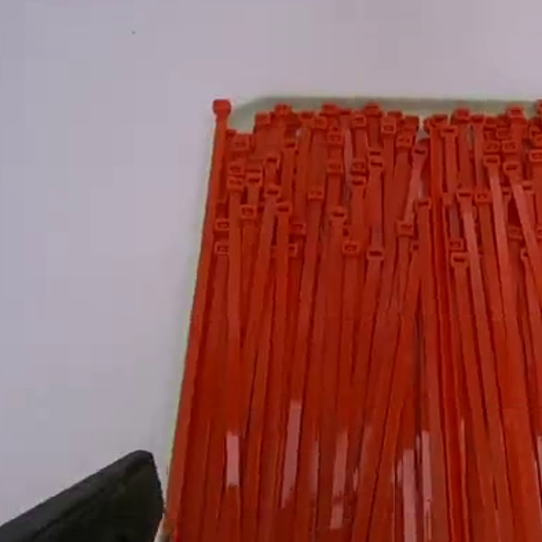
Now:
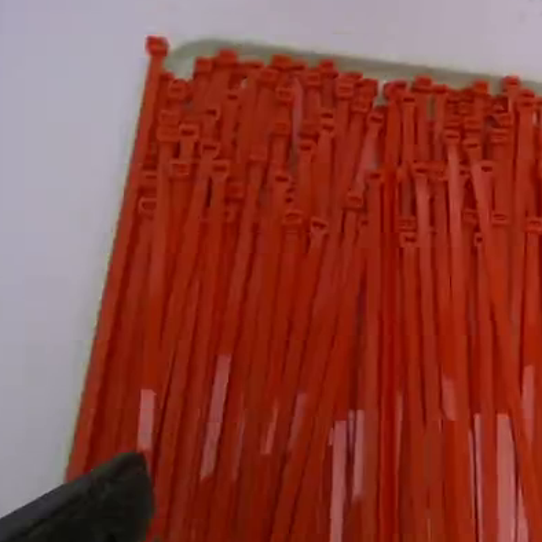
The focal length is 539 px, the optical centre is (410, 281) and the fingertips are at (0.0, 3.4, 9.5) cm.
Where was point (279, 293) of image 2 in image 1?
[343, 319]
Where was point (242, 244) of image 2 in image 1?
[307, 276]
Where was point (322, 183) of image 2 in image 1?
[375, 215]
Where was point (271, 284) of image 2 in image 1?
[335, 311]
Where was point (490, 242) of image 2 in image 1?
[536, 256]
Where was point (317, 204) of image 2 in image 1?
[371, 234]
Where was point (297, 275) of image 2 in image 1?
[358, 301]
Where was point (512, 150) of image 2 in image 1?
out of view
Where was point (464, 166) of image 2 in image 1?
[506, 187]
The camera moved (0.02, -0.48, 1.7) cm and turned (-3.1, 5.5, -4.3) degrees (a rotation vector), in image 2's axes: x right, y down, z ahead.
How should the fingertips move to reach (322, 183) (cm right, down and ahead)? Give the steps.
In image 1: (375, 215)
Lens distortion: small
Without the rotation = (375, 215) rotated by (3.1, -5.5, 4.3) degrees = (328, 180)
Parallax in x = 328 - 322 = 6 px, too small to triangulate
Depth by eye ≈ 26.4 cm
Right of the camera = (x - centre x) × depth / focal length = (322 - 410) × 26.4 / 539 = -4.3 cm
Down from the camera = (y - centre y) × depth / focal length = (183 - 281) × 26.4 / 539 = -4.8 cm
Offset = (right, down, depth) - fingertips = (-4.3, -4.8, 26.4) - (0.0, 3.4, 9.5) = (-4.3, -8.2, 16.9) cm
Between the fingers? no
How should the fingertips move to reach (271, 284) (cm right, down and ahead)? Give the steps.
In image 1: (335, 311)
Lens distortion: small, but the shift is too small to rely on once the turn is undone
Depth by eye ≈ 24.4 cm
Right of the camera = (x - centre x) × depth / focal length = (271 - 410) × 24.4 / 539 = -6.3 cm
Down from the camera = (y - centre y) × depth / focal length = (284 - 281) × 24.4 / 539 = 0.1 cm
Offset = (right, down, depth) - fingertips = (-6.3, 0.1, 24.4) - (0.0, 3.4, 9.5) = (-6.3, -3.3, 14.9) cm
Between the fingers? no
